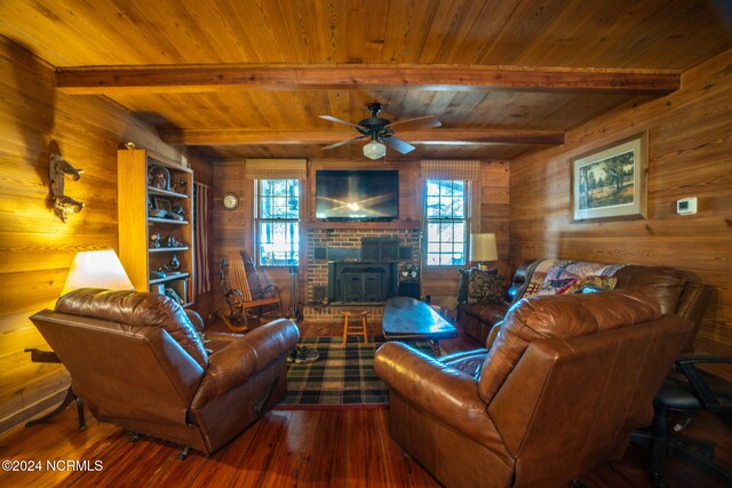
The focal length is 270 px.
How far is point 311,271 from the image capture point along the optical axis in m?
4.41

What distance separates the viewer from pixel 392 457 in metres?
1.54

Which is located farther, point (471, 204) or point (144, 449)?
point (471, 204)

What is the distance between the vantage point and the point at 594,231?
117 inches

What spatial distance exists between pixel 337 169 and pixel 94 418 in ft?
12.3

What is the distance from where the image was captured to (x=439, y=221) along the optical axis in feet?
15.0

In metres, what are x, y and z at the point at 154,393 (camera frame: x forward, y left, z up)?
(1.35, 1.04, -0.74)

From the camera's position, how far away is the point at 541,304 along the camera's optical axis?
3.33ft

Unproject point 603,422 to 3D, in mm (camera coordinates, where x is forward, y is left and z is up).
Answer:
(1118, -967, -727)

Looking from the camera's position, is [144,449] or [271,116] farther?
[271,116]

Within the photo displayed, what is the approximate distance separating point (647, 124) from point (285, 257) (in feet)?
14.9

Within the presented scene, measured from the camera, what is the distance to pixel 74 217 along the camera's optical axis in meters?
2.23

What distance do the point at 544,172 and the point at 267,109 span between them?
11.7 feet

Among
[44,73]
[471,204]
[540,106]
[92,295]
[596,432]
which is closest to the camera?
[596,432]

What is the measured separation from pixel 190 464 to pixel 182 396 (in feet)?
1.71

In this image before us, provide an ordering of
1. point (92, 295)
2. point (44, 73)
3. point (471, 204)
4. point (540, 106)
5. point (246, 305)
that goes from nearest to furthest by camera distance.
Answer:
1. point (92, 295)
2. point (44, 73)
3. point (540, 106)
4. point (246, 305)
5. point (471, 204)

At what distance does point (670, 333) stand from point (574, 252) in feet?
8.04

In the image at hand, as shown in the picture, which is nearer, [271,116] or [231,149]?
[271,116]

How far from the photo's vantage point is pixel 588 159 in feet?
9.86

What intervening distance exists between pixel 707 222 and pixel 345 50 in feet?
9.43

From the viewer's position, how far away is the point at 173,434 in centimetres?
150

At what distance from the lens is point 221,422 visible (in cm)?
150

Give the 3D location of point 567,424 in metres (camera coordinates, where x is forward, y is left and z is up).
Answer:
(1.04, -0.77, -0.69)
